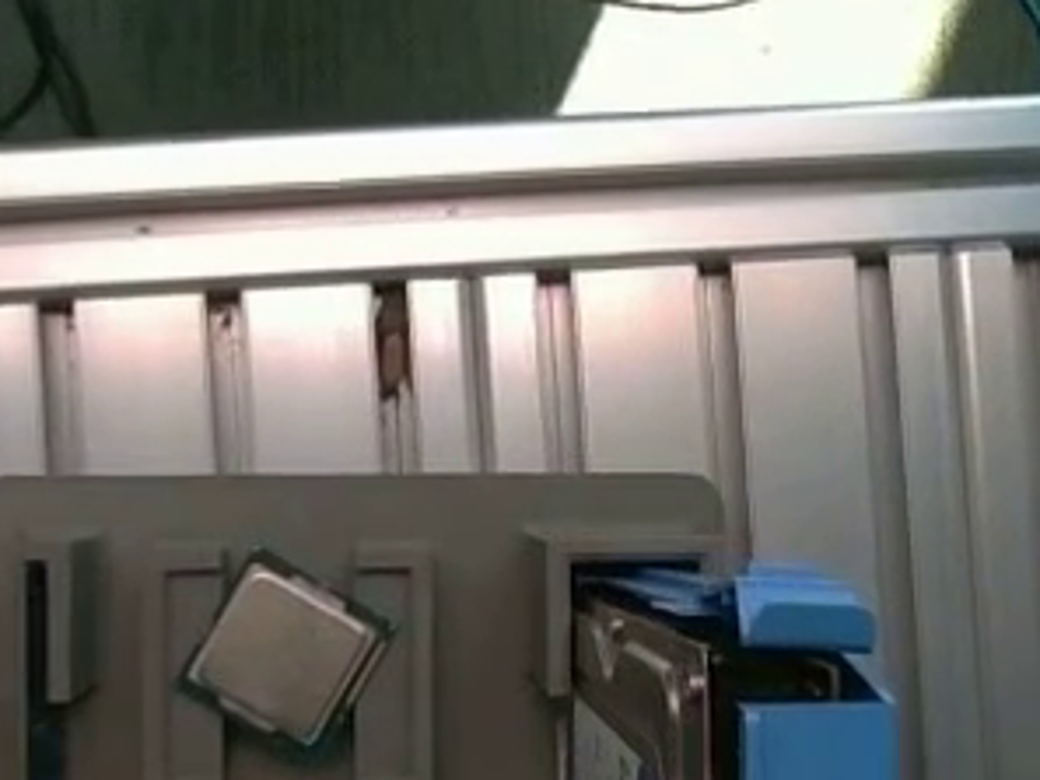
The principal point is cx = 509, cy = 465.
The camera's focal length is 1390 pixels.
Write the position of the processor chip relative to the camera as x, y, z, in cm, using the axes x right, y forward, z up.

(-4.9, 31.2, -4.2)

